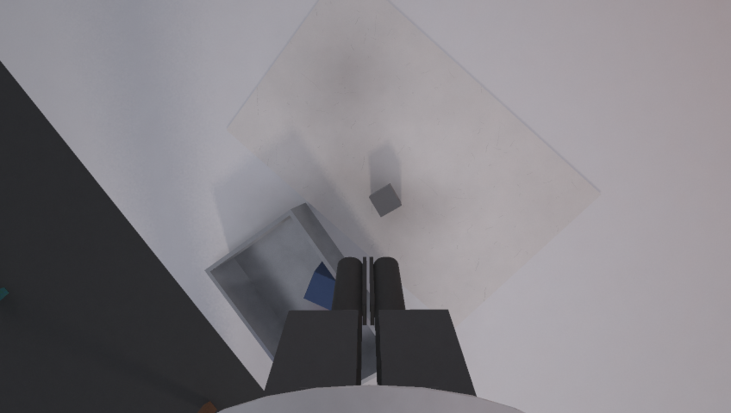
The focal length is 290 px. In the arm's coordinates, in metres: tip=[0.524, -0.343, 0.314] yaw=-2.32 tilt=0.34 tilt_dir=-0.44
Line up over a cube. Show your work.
Cube: pixel (385, 200)
Where the gripper would land: (388, 197)
Error right in the image ~ -0.003 m
Error up in the image ~ -0.003 m
Image right, in the arm's axes = (cos(yaw), sin(yaw)) = (cos(-2.32), sin(-2.32)) = (-0.681, -0.732)
Image up, in the arm's axes = (-sin(yaw), cos(yaw)) = (0.732, -0.681)
Move = error right * image right + error up * image up = -0.003 * (-0.681, -0.732) + (-0.003) * (0.732, -0.681) = (0.000, 0.004) m
Target = tip + move = (0.524, -0.343) + (0.000, 0.004) = (0.524, -0.339) m
Distance to move = sqrt(0.000**2 + 0.004**2) = 0.004 m
Lined up before the move (within 0.02 m)? 0.004 < 0.02, so yes
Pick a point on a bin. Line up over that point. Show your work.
Bin: pixel (283, 279)
Where the gripper would land: (388, 197)
Error right in the image ~ -0.144 m
Error up in the image ~ -0.116 m
Image right, in the arm's axes = (cos(yaw), sin(yaw)) = (cos(-2.32), sin(-2.32)) = (-0.681, -0.732)
Image up, in the arm's axes = (-sin(yaw), cos(yaw)) = (0.732, -0.681)
Move = error right * image right + error up * image up = -0.144 * (-0.681, -0.732) + (-0.116) * (0.732, -0.681) = (0.013, 0.184) m
Target = tip + move = (0.524, -0.343) + (0.013, 0.184) = (0.537, -0.159) m
Distance to move = sqrt(0.013**2 + 0.184**2) = 0.184 m
Lined up before the move (within 0.02 m)? 0.184 >= 0.02, so no
